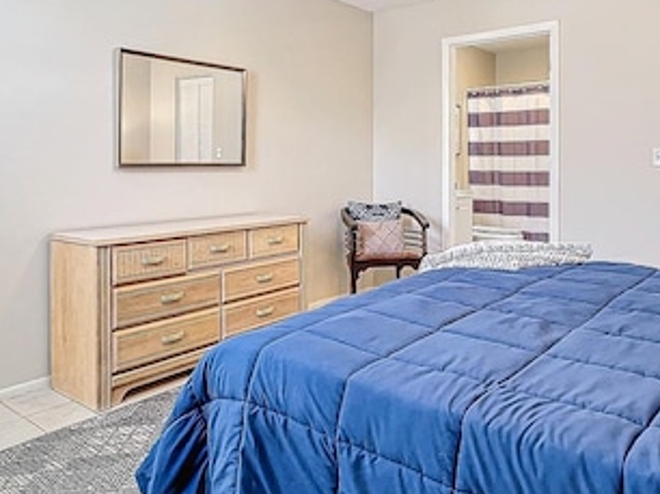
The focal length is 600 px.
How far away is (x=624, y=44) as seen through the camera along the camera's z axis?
12.6ft

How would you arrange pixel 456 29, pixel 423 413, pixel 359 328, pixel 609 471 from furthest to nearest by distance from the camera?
1. pixel 456 29
2. pixel 359 328
3. pixel 423 413
4. pixel 609 471

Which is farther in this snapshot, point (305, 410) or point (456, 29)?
point (456, 29)

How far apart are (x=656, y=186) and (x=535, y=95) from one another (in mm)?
2536

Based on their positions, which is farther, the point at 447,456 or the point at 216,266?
the point at 216,266

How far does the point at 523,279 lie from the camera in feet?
7.81

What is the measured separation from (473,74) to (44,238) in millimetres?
5181

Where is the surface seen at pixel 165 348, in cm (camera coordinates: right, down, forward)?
(-82, 48, 300)

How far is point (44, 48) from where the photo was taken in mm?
2810

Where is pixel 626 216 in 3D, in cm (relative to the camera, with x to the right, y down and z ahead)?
(189, -22, 398)

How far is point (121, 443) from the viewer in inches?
96.6

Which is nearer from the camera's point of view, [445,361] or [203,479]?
[445,361]

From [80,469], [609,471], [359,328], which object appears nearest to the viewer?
[609,471]

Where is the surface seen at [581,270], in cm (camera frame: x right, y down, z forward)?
(102, 8, 257)

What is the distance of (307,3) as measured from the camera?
14.3 feet

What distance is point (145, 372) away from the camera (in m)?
2.91

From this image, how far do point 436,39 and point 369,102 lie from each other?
762 mm

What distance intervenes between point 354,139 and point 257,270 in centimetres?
189

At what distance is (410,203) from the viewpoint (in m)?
4.99

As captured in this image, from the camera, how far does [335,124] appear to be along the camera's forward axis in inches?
187

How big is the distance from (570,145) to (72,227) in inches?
126

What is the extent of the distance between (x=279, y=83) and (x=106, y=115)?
1.46 meters

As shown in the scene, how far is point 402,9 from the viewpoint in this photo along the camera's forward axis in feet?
15.9
